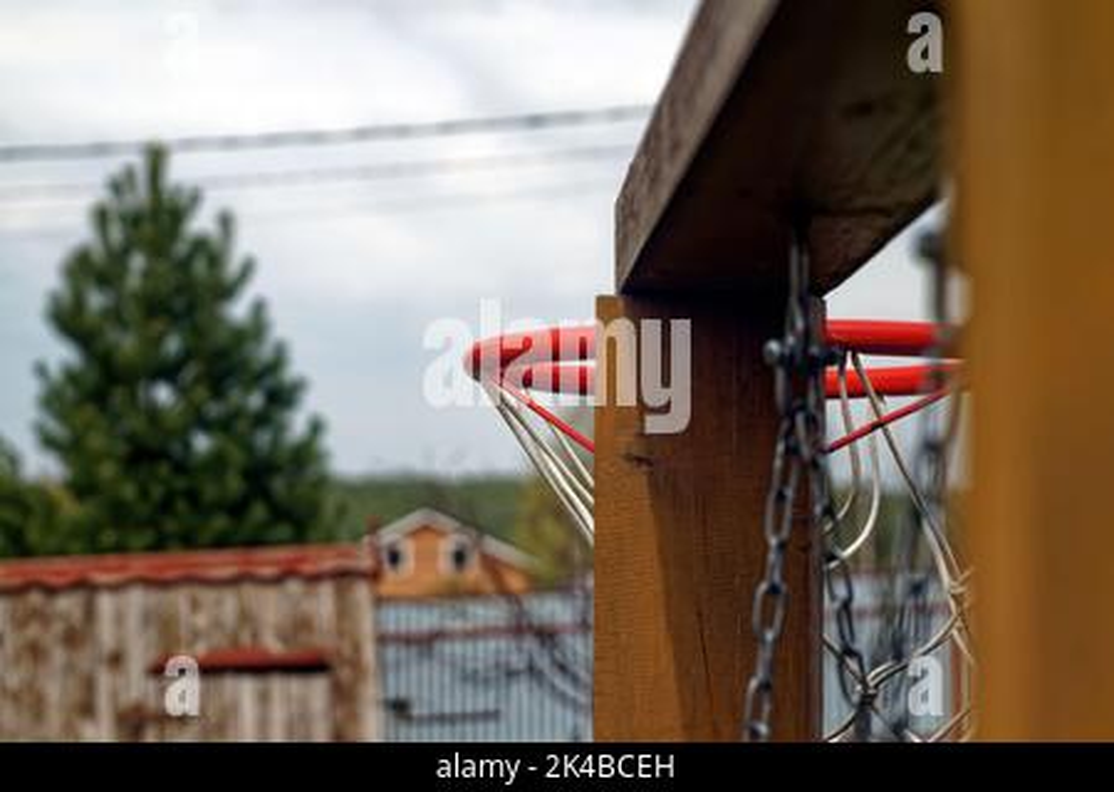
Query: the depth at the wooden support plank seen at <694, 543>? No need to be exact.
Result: 2.0 m.
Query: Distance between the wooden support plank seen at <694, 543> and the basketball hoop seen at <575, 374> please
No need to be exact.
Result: 0.7 m.
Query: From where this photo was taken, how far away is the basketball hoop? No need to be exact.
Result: 2.7 m.
